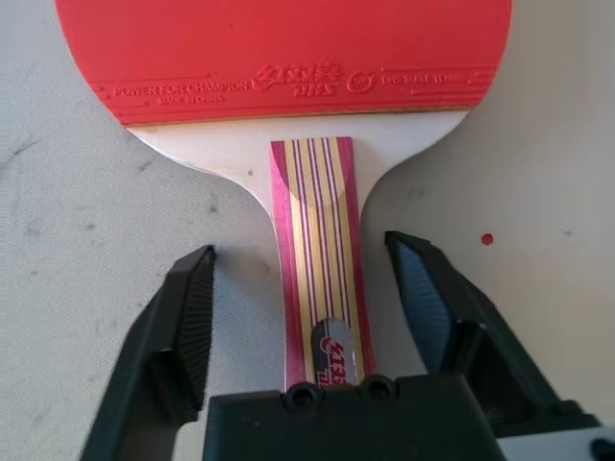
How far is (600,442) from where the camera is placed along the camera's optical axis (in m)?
0.063

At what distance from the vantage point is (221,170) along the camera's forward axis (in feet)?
0.417

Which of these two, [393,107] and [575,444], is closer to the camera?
[575,444]

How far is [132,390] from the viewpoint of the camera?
74mm

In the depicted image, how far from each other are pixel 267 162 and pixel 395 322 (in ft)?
0.259

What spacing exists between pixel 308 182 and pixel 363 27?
5.4cm

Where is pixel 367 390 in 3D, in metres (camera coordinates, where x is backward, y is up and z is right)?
(-0.066, -0.028, 0.012)

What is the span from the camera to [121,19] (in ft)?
0.386

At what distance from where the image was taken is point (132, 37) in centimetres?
11.8

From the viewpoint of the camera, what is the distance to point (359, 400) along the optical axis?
0.065 m

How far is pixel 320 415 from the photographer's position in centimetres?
6.3

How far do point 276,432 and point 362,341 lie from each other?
0.060 metres

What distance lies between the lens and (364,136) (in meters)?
0.132

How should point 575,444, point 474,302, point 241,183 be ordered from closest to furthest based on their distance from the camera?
point 575,444, point 474,302, point 241,183

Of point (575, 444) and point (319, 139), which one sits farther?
point (319, 139)

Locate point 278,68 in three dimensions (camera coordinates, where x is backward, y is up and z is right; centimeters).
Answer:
(-12.3, 5.2, -0.8)

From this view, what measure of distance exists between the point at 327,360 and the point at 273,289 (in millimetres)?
40

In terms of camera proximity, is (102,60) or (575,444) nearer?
(575,444)

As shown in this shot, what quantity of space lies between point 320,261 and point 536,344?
104 mm

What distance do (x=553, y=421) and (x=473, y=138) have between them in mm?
117

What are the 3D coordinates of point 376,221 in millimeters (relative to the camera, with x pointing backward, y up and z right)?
(-151, 3, 29)

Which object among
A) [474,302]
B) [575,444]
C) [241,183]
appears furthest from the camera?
[241,183]

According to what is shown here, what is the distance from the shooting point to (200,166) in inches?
4.98
